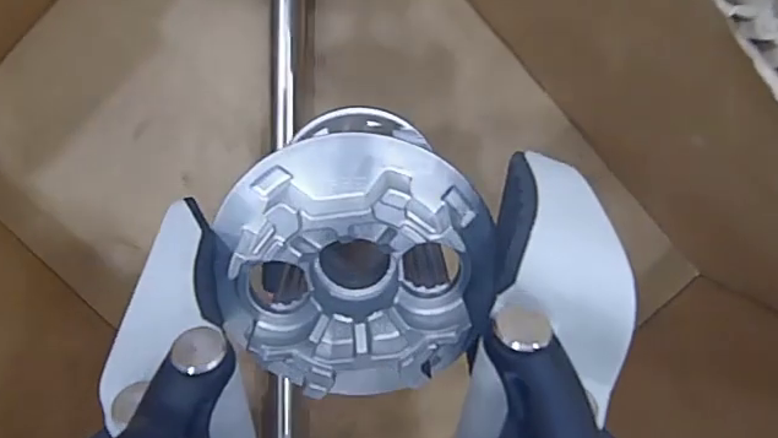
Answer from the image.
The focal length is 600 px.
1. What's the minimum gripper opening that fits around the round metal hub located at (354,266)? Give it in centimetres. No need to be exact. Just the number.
6
